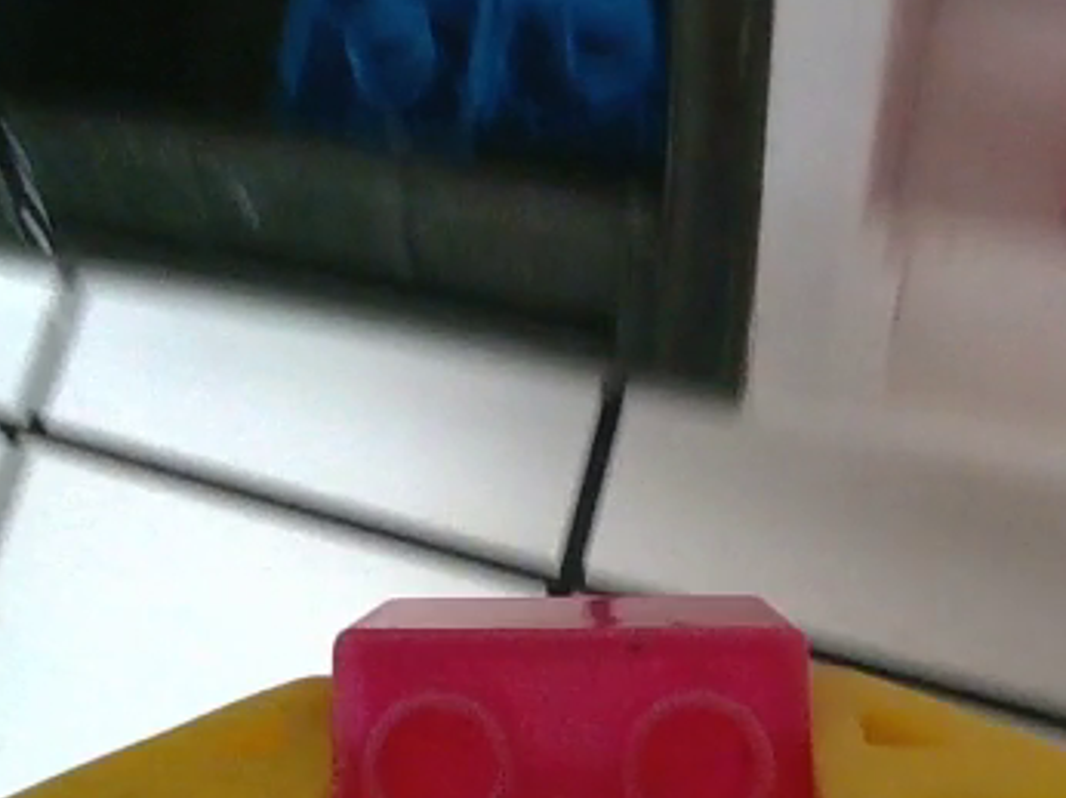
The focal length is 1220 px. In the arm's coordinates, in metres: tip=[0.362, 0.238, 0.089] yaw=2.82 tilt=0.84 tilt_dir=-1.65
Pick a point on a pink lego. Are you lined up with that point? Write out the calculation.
Pink lego: pixel (574, 762)
Where the gripper would land if lowered straight down: (568, 745)
Offset right in the image: about 0.004 m
Offset up in the image: about -0.001 m
Image right, in the arm's axes = (cos(yaw), sin(yaw)) = (cos(2.82), sin(2.82)) = (-0.949, 0.316)
Image up, in the arm's axes = (-sin(yaw), cos(yaw)) = (-0.316, -0.949)
Move = offset right * image right + offset up * image up = 0.004 * (-0.949, 0.316) + (-0.001) * (-0.316, -0.949) = (-0.003, 0.002) m
Goal = tip + move = (0.362, 0.238) + (-0.003, 0.002) = (0.359, 0.240) m
Length of the move = sqrt((-0.003)^2 + 0.002^2) = 0.004 m
Lined up (within 0.02 m)? 0.004 < 0.02, so yes
